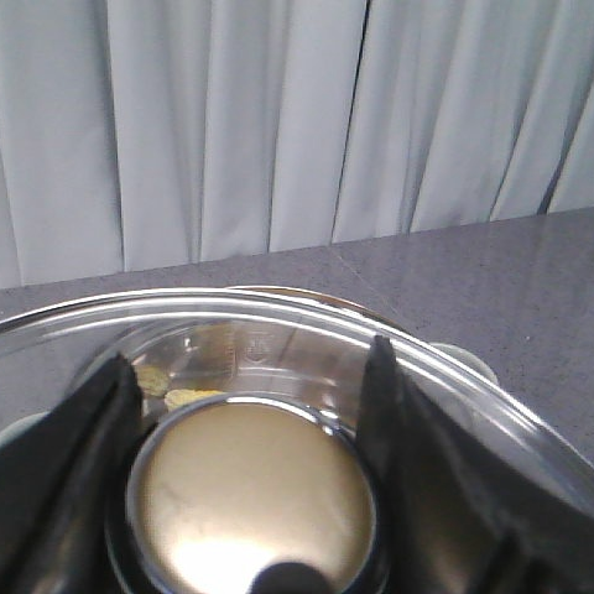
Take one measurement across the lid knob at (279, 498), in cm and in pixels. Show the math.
True size ~ 3.6 cm
Opposite edges: (135, 498), (371, 498)
Size in pixels = 371 - 135 = 236 px
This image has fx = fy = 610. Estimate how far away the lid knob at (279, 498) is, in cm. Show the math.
Depth = focal length * true size / size in pixels = 610 * 3.6 / 236 = 9.3 cm
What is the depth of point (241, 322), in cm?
20.1
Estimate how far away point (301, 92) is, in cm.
69.4
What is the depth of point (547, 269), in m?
0.80
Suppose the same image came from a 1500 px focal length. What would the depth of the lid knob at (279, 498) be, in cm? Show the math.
Depth = focal length * true size / size in pixels = 1500 * 3.6 / 236 = 22.9 cm
